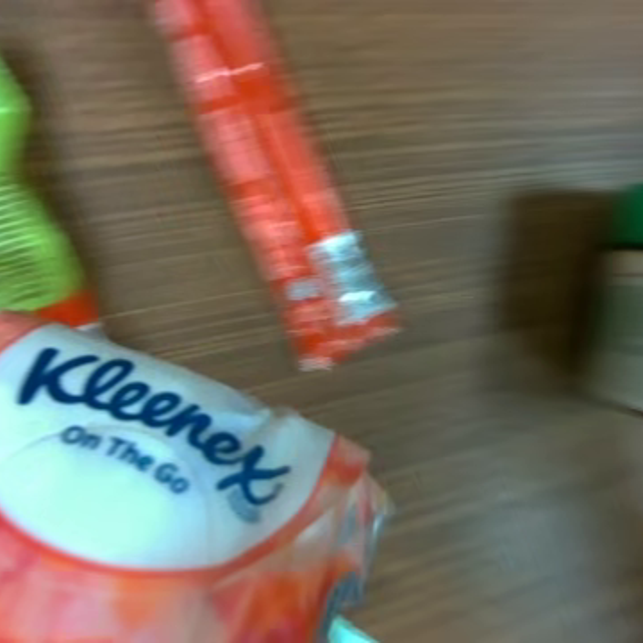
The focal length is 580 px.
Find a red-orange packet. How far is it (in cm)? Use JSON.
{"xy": [338, 306], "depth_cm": 20.1}
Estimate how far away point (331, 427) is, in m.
0.215
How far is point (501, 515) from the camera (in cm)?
24.9
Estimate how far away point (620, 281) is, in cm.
21.3
